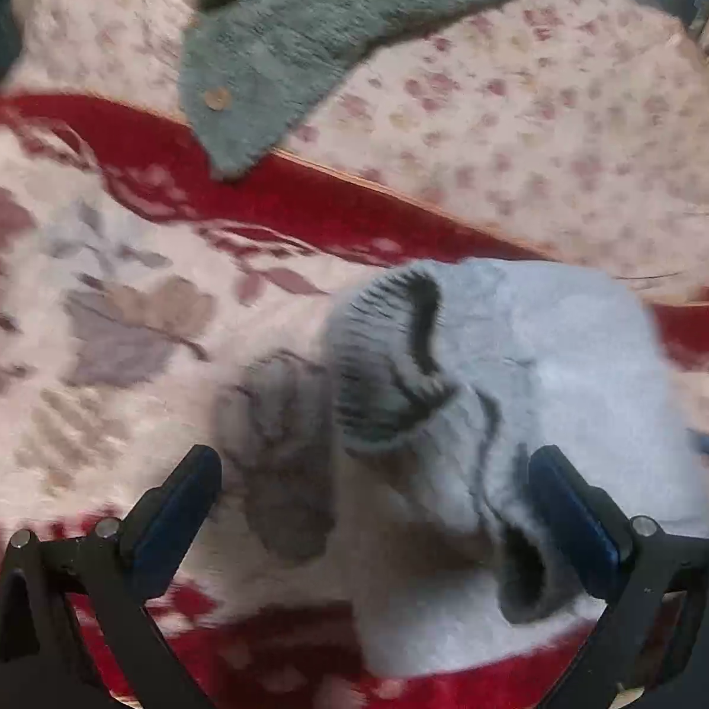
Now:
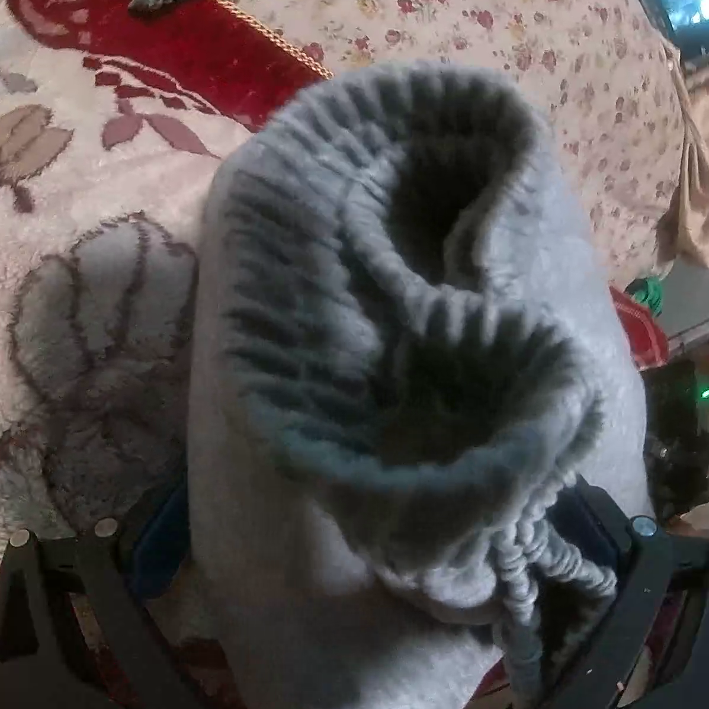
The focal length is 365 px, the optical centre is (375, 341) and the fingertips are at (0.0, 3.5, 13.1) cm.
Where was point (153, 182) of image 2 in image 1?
[285, 325]
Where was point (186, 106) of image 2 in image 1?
[290, 253]
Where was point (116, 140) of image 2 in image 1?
[248, 297]
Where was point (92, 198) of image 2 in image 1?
[246, 345]
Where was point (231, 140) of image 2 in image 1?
[333, 274]
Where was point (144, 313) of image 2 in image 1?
[300, 412]
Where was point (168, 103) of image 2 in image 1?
[275, 254]
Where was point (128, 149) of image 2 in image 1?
[259, 302]
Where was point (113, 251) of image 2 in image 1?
[272, 378]
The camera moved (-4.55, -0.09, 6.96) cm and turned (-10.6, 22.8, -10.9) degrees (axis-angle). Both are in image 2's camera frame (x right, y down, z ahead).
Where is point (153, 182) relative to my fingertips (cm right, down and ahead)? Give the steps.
Match in image 1: (285, 325)
Lens distortion: too large to triangulate
Estimated depth ≈ 14.0 cm
Right of the camera ≈ -10.7 cm
Down from the camera ≈ -7.7 cm
Offset = (right, down, depth) − fingertips = (-10.7, -7.7, 14.0) − (0.0, 3.5, 13.1) = (-10.7, -11.2, 0.9) cm
Would the fingertips close on that exact spot? no
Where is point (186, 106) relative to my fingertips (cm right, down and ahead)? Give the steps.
Match in image 1: (290, 253)
Lens distortion: too large to triangulate
Estimated depth ≈ 19.5 cm
Right of the camera ≈ -13.5 cm
Down from the camera ≈ -16.9 cm
Offset = (right, down, depth) − fingertips = (-13.5, -16.9, 19.5) − (0.0, 3.5, 13.1) = (-13.5, -20.4, 6.4) cm
Would the fingertips close on that exact spot? no
